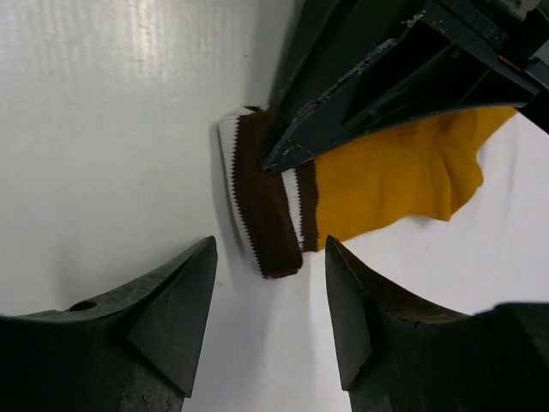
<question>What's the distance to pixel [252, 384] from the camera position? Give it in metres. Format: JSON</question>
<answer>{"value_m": 0.179}</answer>
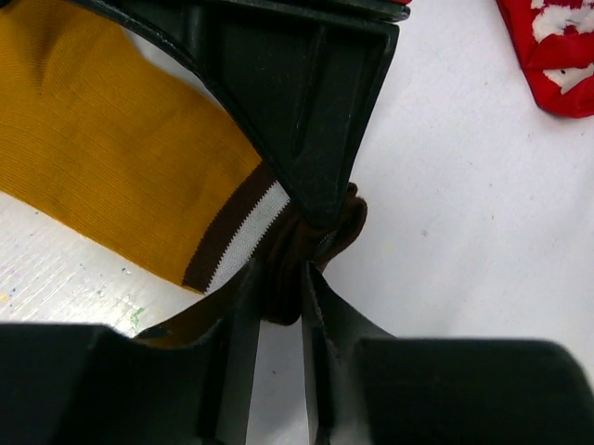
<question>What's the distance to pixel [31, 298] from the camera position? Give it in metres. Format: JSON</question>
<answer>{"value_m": 0.143}</answer>
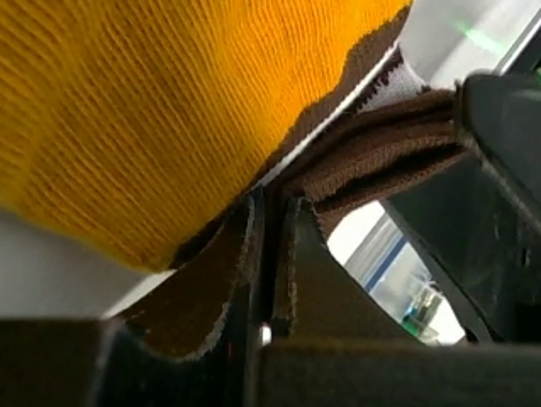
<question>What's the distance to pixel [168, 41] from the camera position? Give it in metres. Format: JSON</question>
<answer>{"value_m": 0.087}</answer>
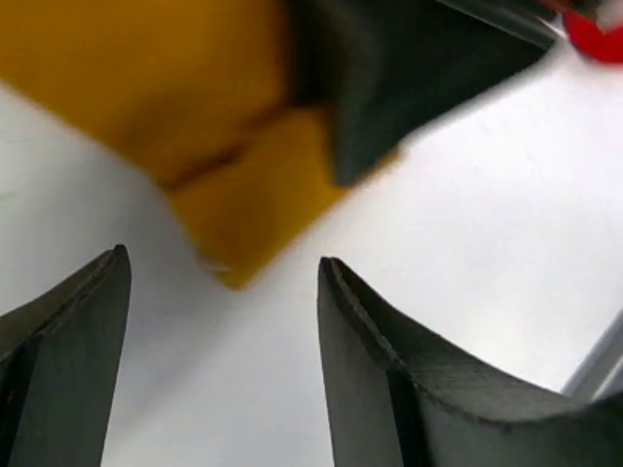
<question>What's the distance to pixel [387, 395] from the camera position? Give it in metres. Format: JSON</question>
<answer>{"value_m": 0.081}</answer>
